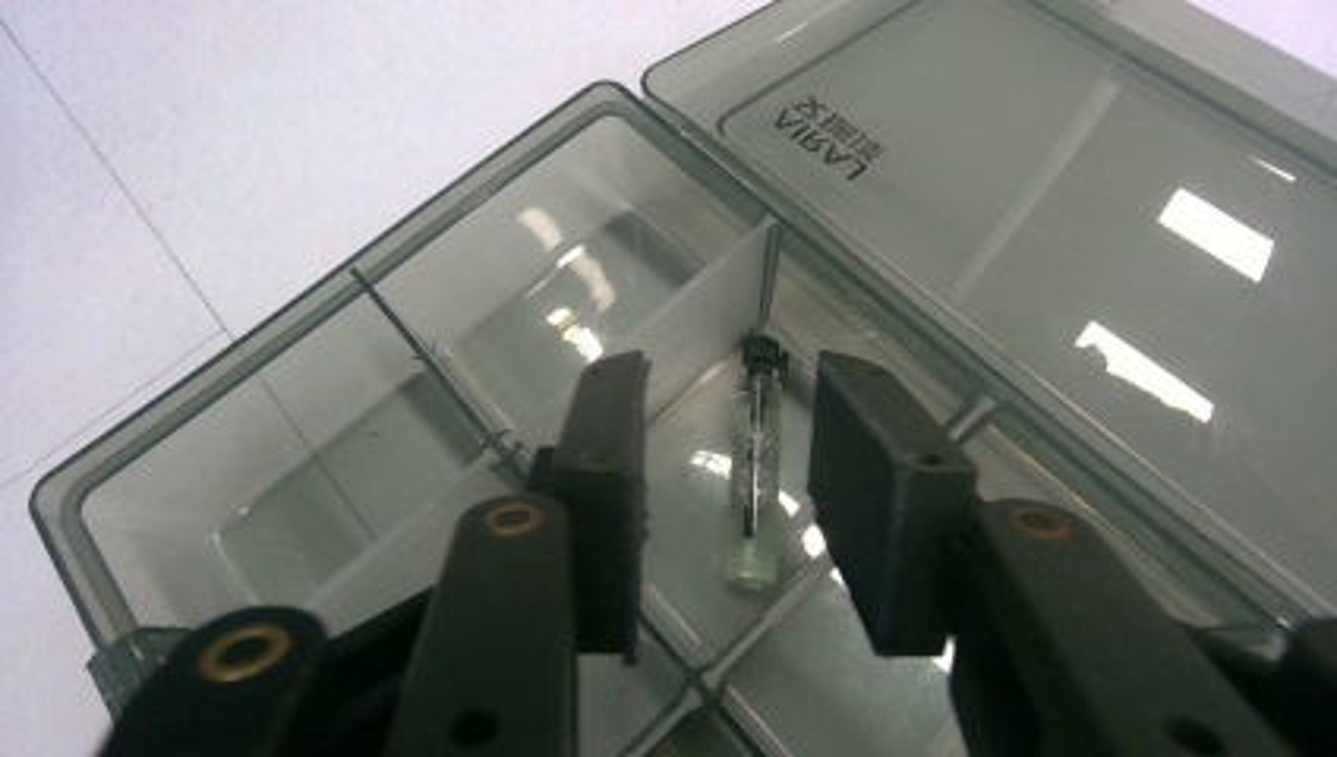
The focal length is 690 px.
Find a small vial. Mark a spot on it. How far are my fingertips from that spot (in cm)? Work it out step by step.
Where the fingertips would meet: at (721, 430), depth ≈ 11.2 cm
Small vial: at (755, 471), depth ≈ 14.7 cm
Ahead = object depth - fingertip depth = 14.7 - 11.2 = 3.5 cm
Right of the fingertips ≈ 1.0 cm
Down from the fingertips ≈ 1.1 cm
Straight-line distance = √(ahead² + right² + down²) = √(3.5² + 1.0² + 1.1²) = 3.8 cm
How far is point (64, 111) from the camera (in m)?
0.203
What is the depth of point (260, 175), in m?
0.189
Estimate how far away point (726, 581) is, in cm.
13.9
